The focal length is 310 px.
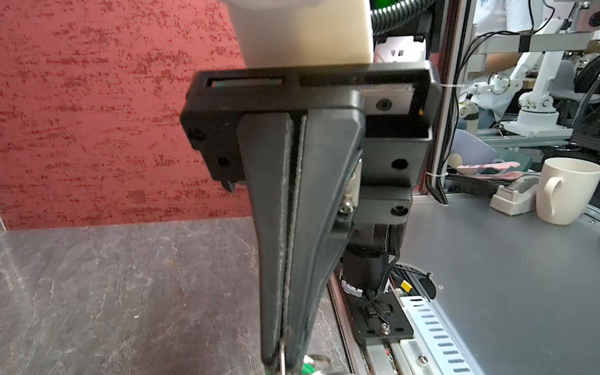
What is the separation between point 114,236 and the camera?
1.975 feet

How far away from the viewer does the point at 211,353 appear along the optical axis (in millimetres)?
357

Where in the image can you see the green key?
(307, 372)

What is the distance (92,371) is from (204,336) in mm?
127

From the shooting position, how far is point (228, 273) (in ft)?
1.625

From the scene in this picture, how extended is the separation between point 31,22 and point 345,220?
2.393 feet

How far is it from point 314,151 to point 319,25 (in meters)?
0.040

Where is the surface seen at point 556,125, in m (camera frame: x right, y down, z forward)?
(0.858, -0.189, 1.123)

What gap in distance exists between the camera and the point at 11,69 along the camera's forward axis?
1.935 feet

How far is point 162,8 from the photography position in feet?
1.928

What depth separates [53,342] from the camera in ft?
1.212

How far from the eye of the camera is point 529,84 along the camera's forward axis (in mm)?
1188

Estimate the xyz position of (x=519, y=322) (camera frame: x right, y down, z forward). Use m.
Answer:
(0.276, 0.160, 0.402)

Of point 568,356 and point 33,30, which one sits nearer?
point 568,356

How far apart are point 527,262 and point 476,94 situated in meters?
0.787

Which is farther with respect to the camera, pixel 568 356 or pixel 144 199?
pixel 144 199

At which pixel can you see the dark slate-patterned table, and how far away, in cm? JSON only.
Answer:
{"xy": [33, 320], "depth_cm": 40.1}

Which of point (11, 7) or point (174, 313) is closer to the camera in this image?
point (174, 313)

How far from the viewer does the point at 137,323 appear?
1.314 feet
